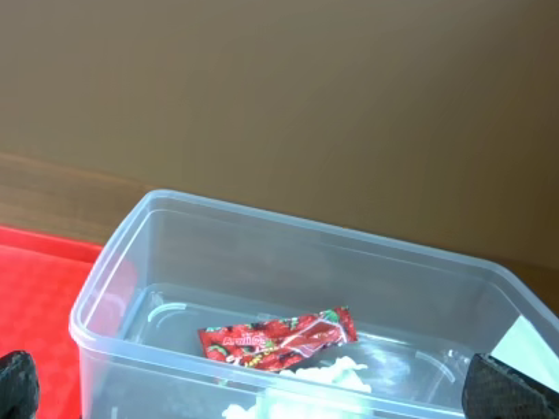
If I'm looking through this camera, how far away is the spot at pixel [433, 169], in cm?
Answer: It's roughly 61.4 cm from the lens.
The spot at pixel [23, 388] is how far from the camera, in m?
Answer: 0.085 m.
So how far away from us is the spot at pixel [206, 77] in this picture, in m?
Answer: It's about 0.556 m away.
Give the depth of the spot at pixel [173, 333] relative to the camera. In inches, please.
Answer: It's roughly 14.0 in from the lens.
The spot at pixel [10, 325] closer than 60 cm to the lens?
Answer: yes
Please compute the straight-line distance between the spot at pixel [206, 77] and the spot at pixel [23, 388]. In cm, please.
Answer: 51.4 cm
